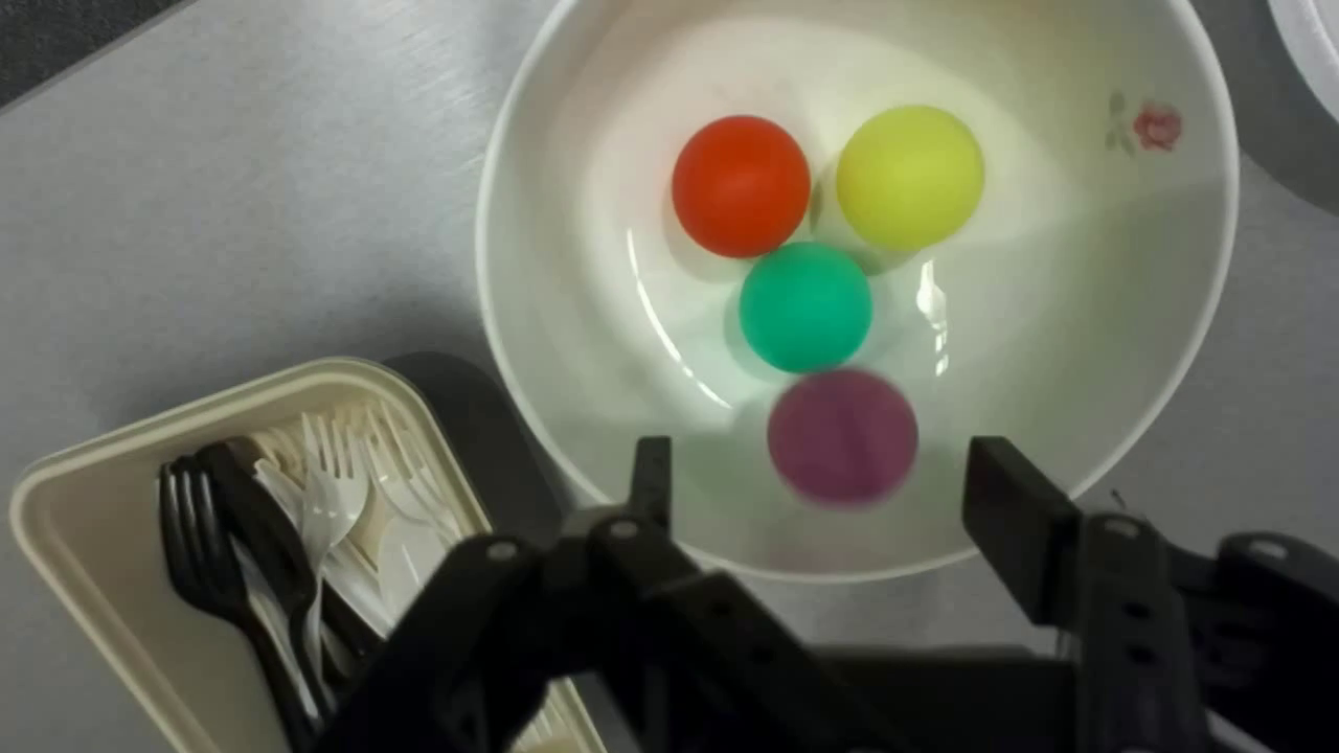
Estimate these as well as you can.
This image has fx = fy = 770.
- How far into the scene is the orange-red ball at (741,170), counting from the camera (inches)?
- 8.3 in
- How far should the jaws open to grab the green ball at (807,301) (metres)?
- 0.038 m
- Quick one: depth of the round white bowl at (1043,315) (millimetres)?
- 229 mm
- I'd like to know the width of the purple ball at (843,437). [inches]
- 1.7 in
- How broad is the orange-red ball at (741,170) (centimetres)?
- 3.9 cm
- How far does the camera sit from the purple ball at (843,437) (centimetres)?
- 22.9 cm
